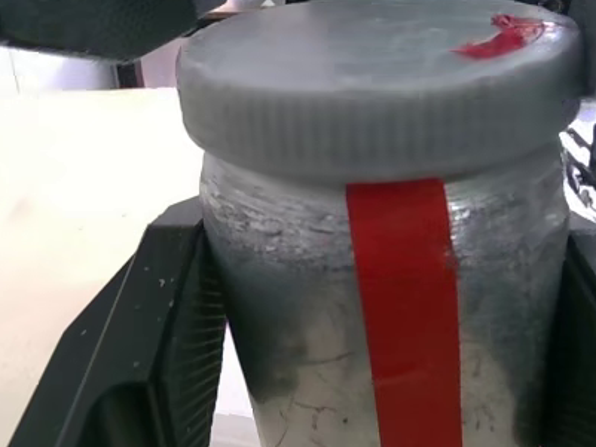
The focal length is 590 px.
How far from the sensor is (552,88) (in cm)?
5.8

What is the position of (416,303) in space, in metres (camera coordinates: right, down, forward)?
(0.013, 0.008, 0.062)

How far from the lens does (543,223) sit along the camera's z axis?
6.3 cm

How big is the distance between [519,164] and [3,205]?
18.17 inches

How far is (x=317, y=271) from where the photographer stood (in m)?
0.063

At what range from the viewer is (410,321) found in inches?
2.49

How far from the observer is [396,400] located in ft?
0.226

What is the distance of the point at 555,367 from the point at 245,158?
0.047 m

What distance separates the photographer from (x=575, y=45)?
6.1cm

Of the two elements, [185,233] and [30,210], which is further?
[30,210]

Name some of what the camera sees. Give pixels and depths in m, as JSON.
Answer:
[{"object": "jar", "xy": [384, 318], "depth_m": 0.063}]

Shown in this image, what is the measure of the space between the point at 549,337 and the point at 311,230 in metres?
0.034

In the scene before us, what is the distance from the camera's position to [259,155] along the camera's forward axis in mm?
60

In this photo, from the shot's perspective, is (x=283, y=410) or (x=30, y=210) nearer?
(x=283, y=410)

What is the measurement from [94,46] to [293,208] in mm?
44

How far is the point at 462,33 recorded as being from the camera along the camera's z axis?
0.065 m

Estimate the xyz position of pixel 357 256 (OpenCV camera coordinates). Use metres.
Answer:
(0.006, 0.003, 0.061)
